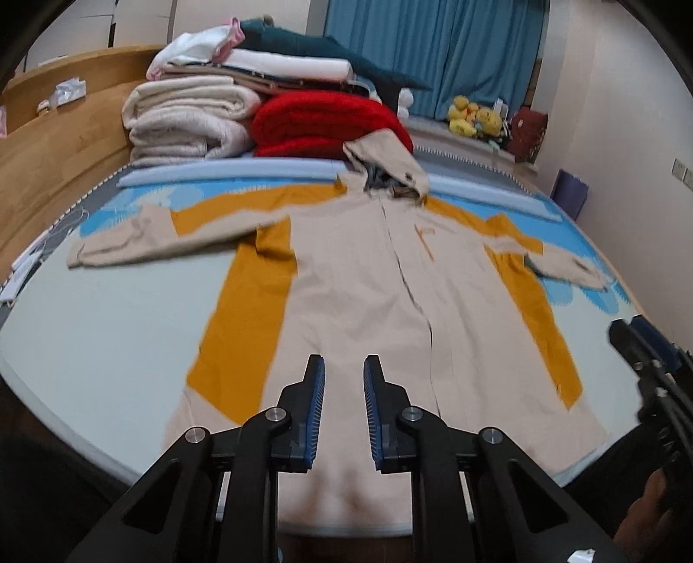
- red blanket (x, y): (329, 126)
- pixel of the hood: (390, 165)
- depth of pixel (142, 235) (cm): 43
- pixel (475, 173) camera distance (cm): 112
